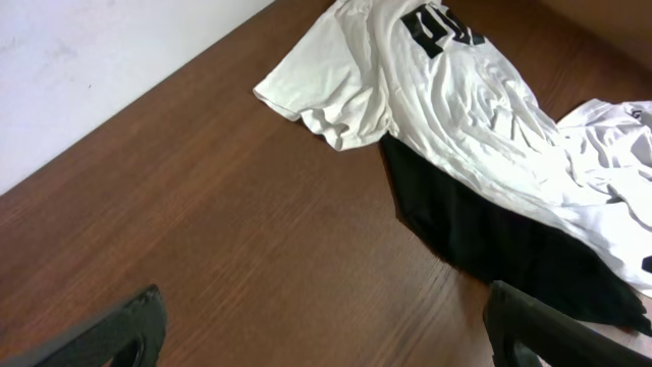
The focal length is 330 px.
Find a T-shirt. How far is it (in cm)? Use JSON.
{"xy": [390, 70], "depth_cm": 43.9}
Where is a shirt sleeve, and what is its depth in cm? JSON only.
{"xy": [316, 90], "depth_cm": 43.5}
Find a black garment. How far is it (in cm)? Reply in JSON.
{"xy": [496, 244], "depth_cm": 36.8}
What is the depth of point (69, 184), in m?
0.342
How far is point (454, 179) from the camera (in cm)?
40.0
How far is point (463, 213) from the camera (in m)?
0.383
